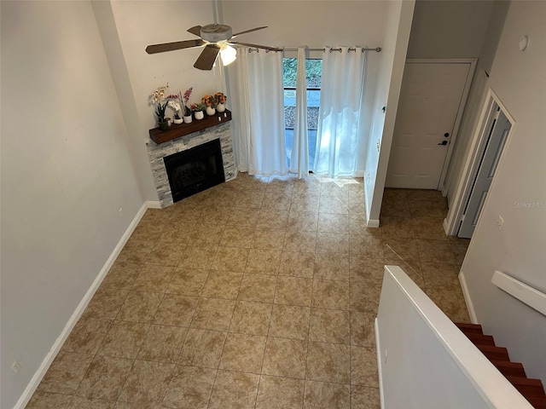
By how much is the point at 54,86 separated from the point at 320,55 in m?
3.40

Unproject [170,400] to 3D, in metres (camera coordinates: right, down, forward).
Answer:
(-0.92, 1.77, 3.48)

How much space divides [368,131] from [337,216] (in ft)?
4.80

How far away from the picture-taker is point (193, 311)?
4273mm

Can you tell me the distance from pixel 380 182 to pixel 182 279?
9.02ft

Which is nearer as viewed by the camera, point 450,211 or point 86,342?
point 86,342

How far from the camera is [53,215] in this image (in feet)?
12.5

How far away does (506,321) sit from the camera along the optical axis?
322cm

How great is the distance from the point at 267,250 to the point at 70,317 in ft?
7.73

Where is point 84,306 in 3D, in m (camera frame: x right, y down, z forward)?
(-2.10, 1.13, 4.31)

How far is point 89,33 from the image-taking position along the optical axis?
13.9 ft

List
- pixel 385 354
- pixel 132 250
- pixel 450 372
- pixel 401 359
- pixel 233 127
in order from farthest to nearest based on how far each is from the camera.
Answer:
1. pixel 233 127
2. pixel 132 250
3. pixel 385 354
4. pixel 401 359
5. pixel 450 372

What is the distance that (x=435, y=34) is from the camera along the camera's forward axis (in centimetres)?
491

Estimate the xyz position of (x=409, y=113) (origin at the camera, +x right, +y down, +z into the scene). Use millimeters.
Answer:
(1939, -1295, 5516)

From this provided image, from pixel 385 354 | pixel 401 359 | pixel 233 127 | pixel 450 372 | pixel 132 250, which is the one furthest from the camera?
pixel 233 127

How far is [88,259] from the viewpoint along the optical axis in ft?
14.5

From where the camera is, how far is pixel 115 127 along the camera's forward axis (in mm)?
4863

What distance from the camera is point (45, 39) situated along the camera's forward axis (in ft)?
11.8

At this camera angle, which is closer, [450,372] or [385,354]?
[450,372]

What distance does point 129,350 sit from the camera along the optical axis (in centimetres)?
389

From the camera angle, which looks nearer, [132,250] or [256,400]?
[256,400]

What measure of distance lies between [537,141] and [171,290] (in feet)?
12.7

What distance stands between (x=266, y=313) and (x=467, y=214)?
282 centimetres
